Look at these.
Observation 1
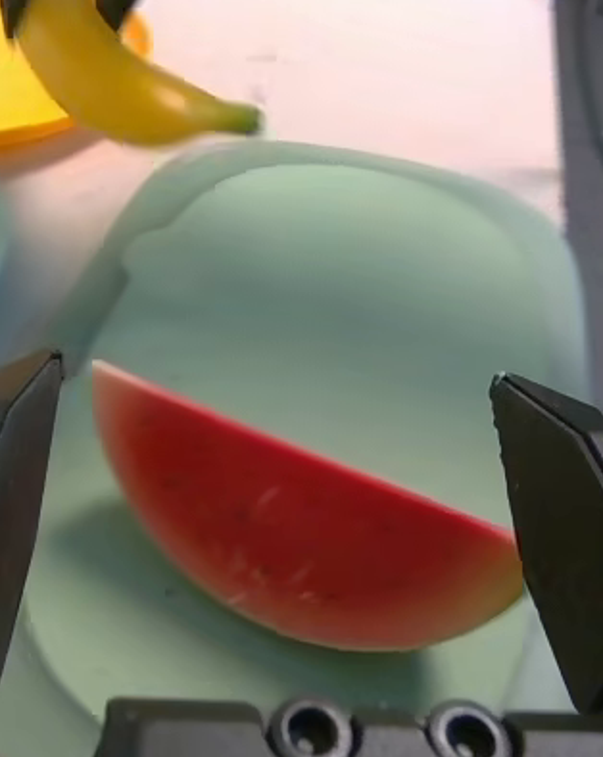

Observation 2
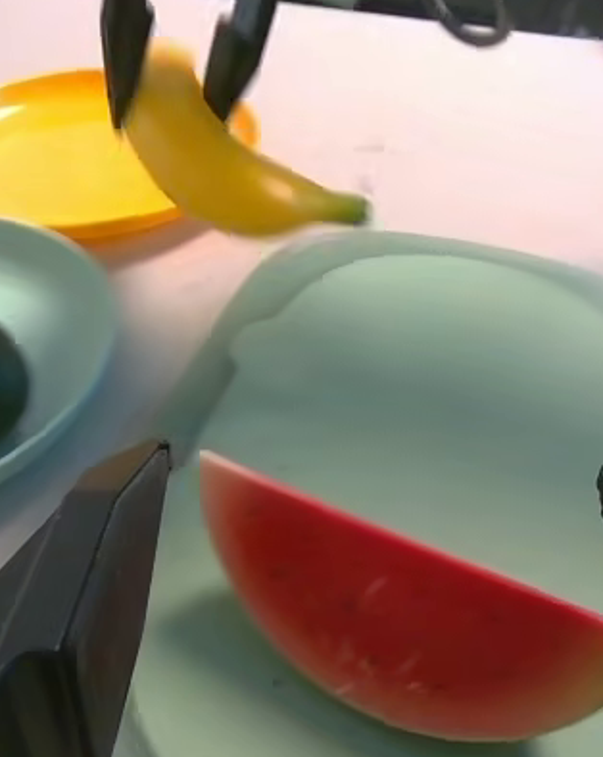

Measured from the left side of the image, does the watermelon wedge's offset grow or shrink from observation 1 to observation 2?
Grow
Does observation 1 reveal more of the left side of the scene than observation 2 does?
No
